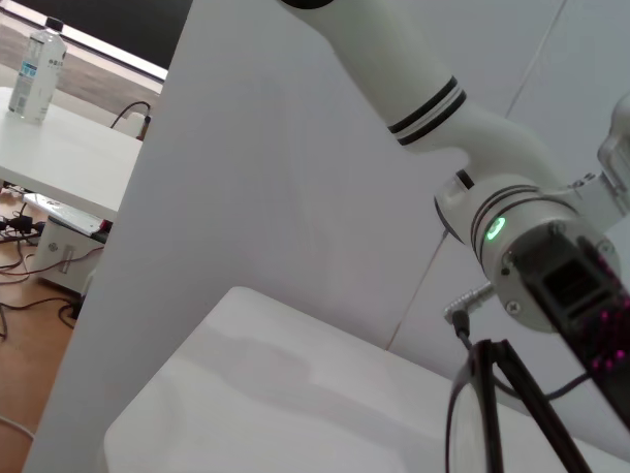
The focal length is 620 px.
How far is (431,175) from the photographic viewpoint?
0.69m

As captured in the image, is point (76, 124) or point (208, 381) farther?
point (76, 124)

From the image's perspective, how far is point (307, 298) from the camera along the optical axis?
730 millimetres

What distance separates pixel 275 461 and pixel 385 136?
0.38 meters

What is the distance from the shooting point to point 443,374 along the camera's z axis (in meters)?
0.74

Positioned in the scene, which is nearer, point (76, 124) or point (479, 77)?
point (479, 77)

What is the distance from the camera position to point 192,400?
45.6cm

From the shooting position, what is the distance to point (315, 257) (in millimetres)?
719

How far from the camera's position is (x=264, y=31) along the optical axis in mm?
668

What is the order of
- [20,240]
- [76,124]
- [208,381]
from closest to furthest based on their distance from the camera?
1. [208,381]
2. [76,124]
3. [20,240]

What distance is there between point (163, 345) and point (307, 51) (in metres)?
0.38

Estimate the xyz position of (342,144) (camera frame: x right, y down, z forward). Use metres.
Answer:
(0.030, -0.102, 0.688)

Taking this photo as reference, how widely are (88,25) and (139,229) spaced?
278.3 cm

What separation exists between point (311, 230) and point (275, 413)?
0.27m

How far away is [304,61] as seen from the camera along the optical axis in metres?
0.67

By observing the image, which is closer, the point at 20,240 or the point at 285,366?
the point at 285,366

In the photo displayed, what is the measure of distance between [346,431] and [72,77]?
9.832 ft

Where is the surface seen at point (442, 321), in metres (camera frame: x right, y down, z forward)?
(0.148, 0.099, 0.726)

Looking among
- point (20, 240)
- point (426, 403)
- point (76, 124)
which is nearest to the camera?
point (426, 403)

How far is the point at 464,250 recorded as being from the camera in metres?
0.70

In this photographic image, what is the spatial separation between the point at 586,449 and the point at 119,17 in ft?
9.85

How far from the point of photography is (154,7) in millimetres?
3058

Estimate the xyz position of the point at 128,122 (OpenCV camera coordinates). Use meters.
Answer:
(-0.510, -0.313, 1.733)
